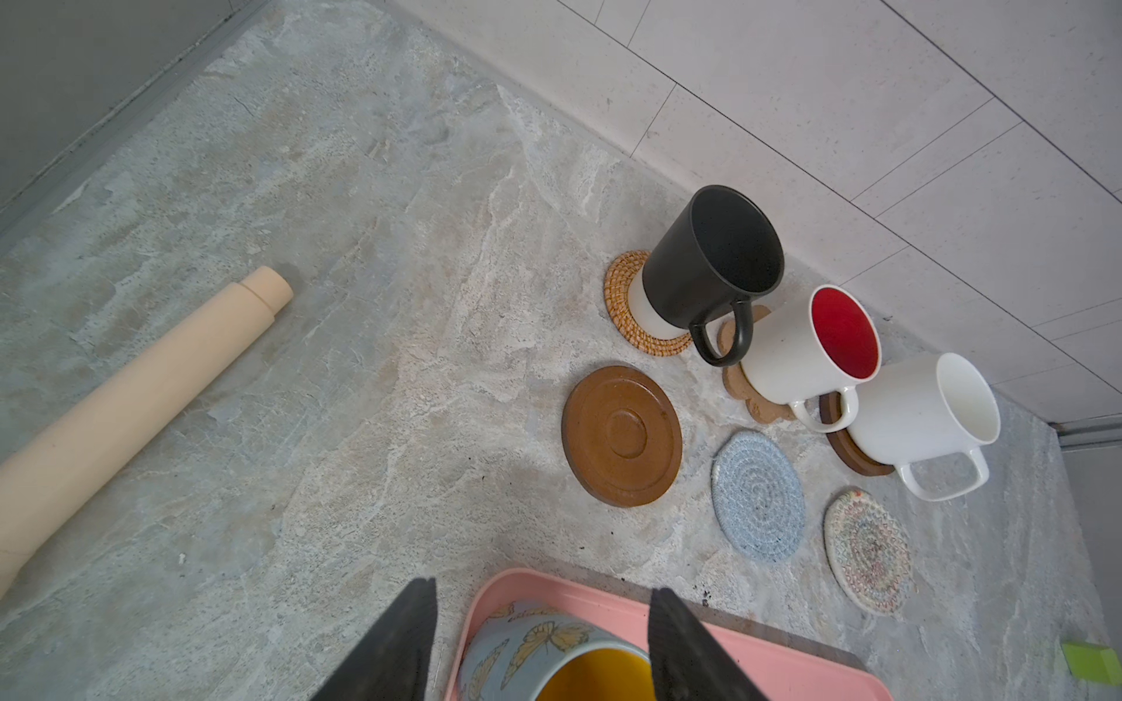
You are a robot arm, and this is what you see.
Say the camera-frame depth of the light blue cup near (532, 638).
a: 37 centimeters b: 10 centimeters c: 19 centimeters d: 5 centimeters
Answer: c
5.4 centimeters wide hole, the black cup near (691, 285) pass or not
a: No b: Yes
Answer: a
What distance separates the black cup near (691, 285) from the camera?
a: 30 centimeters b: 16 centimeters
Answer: a
